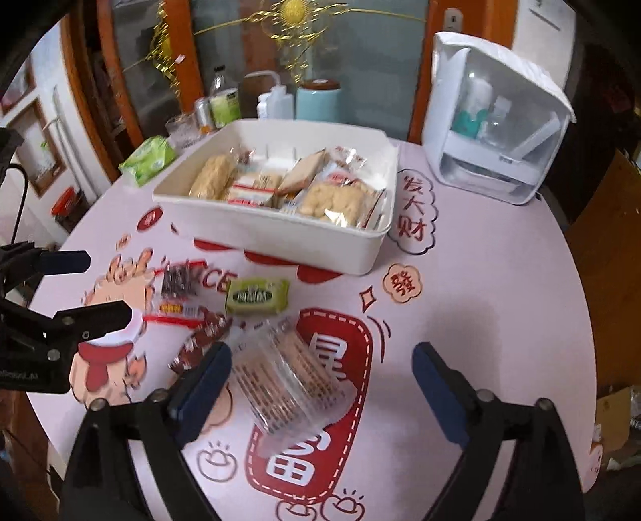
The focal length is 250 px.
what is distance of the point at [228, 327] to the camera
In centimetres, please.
25.5 cm.
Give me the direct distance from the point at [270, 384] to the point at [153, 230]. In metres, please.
0.342 m.
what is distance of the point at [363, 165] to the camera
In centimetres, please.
40.4 cm.
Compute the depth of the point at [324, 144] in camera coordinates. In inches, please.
15.4 in.
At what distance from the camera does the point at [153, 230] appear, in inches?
13.7 in.
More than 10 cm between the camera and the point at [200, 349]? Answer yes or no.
Yes.
